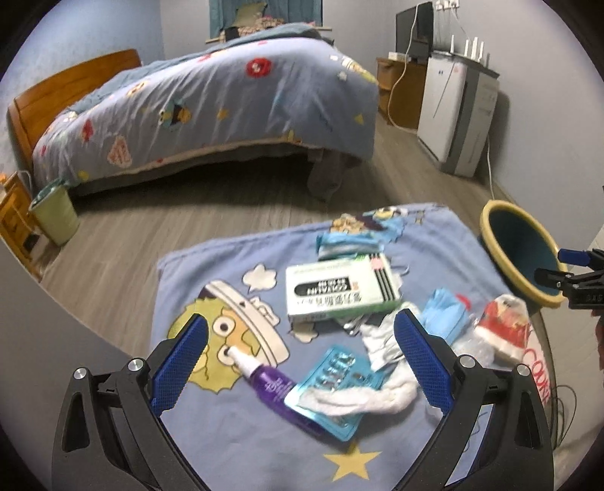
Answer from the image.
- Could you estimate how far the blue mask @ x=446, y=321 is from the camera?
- Maybe 21 cm.
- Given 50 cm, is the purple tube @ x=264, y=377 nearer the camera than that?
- Yes.
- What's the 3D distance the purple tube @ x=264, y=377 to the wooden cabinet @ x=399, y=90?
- Looks like 168 cm.
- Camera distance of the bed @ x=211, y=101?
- The depth is 58 cm.
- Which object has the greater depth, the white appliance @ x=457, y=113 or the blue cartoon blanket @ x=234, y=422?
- Looks like the white appliance.
